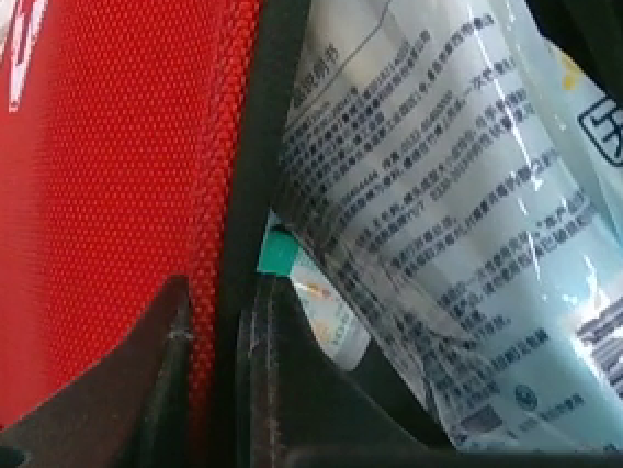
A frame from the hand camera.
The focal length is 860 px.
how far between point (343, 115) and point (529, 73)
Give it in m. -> I get 0.032 m.
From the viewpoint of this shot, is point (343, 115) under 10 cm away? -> nope
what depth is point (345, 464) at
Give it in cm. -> Point (345, 464) sits about 3.5 cm away.
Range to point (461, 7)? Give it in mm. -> The camera is 117 mm from point (461, 7).
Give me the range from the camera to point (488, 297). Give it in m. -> I'd estimate 0.124 m.
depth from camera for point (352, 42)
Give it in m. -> Around 0.133 m.
